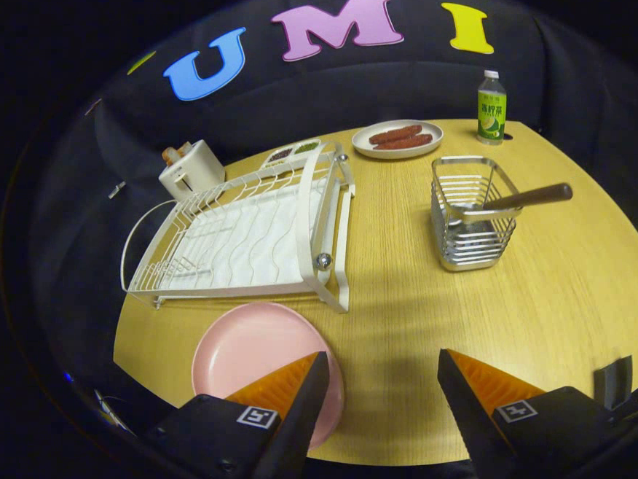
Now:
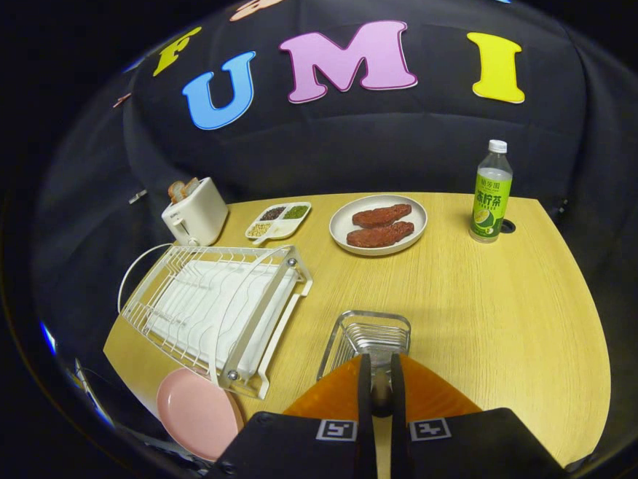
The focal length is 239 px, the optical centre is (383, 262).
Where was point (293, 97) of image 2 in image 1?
[287, 56]
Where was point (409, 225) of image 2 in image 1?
[428, 136]
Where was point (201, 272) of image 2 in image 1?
[216, 218]
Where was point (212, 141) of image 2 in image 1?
[198, 110]
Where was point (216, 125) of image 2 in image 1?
[204, 93]
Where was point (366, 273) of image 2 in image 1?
[405, 173]
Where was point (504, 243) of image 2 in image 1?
[509, 145]
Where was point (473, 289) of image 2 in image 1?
hidden
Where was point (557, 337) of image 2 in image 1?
[582, 202]
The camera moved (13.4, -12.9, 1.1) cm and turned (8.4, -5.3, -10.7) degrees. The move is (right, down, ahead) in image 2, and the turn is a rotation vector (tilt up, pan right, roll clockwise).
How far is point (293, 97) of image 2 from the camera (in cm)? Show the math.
Same point in image 1: (287, 56)
Lens distortion: too large to triangulate
Depth: about 47.1 cm
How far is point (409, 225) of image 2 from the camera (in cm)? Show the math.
Same point in image 1: (428, 136)
Lens distortion: too large to triangulate
Depth: about 43.8 cm
